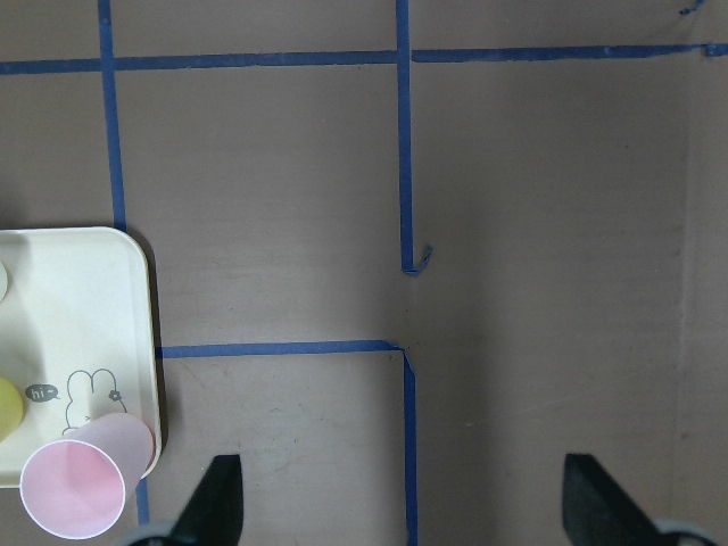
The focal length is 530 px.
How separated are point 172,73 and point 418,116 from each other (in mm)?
203

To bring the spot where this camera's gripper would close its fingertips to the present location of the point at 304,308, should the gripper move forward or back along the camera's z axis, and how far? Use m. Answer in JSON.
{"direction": "forward", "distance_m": 0.293}

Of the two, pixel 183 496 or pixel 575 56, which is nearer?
pixel 575 56

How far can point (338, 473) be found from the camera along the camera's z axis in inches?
18.54

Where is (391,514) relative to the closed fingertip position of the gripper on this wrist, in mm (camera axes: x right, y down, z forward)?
(10, 159, 316)

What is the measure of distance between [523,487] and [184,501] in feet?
1.000

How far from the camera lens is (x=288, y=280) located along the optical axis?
0.450 metres

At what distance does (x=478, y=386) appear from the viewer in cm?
46.3

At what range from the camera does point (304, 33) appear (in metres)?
0.426

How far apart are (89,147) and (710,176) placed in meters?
0.520

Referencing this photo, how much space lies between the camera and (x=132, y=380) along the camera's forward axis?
1.497ft

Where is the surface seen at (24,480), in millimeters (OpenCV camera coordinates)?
(-249, 150, 382)

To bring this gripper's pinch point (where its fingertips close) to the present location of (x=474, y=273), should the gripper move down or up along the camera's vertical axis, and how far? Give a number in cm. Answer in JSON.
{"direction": "up", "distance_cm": 5.9}

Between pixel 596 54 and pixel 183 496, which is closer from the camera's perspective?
pixel 596 54

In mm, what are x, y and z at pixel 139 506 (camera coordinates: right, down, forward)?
(-204, 208, 473)

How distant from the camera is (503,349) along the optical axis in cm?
46.0

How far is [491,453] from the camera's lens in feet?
1.545

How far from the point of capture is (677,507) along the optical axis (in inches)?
18.92

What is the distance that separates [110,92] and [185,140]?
0.232ft

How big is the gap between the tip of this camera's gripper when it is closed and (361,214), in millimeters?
305

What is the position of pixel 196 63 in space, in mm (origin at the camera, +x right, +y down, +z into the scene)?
(-138, -172, 427)

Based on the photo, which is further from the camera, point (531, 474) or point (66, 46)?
point (531, 474)

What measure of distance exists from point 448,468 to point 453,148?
280 mm

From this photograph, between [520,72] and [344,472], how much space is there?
14.75 inches

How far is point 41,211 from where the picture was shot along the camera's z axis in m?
0.439
